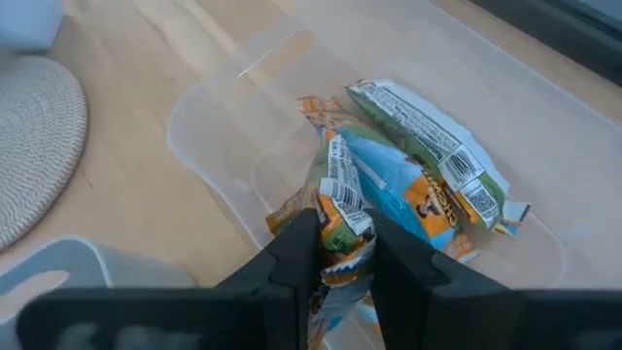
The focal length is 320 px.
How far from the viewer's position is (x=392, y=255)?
0.077m

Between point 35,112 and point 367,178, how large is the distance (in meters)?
0.306

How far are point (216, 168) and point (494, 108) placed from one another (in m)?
0.196

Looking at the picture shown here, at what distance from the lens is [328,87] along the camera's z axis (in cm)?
23.9

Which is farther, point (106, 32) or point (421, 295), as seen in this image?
point (106, 32)

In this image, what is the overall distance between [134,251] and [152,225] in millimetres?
22

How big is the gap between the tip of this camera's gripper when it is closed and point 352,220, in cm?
1.8

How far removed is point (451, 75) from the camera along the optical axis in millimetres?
220

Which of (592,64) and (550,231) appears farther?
(592,64)

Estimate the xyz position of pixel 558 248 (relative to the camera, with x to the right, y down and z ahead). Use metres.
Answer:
(0.135, 0.040, 0.170)

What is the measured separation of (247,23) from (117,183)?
0.566 ft

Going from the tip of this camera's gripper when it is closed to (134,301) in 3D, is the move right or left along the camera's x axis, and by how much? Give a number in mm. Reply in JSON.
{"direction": "left", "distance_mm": 30}

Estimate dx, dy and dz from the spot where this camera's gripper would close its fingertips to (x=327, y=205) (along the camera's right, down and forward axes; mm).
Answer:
(-5, -9, -12)

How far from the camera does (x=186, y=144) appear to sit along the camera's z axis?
9.77 inches

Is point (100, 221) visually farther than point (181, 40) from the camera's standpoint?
No

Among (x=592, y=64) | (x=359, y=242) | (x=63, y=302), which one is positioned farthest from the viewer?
(x=592, y=64)

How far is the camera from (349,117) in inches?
7.74

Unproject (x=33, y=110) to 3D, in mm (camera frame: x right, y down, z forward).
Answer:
(-253, -59, 286)

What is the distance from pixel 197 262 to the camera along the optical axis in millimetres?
214

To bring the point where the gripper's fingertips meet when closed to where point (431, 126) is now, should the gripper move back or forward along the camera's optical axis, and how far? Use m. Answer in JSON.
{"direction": "forward", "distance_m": 0.072}

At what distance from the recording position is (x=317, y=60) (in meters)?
0.249

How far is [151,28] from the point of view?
0.985 ft

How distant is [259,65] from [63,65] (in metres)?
0.208

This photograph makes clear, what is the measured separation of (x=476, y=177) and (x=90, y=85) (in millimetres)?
329

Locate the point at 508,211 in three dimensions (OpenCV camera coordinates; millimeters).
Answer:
(102, 19, 160)

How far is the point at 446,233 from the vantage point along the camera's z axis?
16.1cm

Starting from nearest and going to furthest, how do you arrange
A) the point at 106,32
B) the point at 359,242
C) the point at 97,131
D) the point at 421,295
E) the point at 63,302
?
the point at 63,302 → the point at 421,295 → the point at 359,242 → the point at 97,131 → the point at 106,32
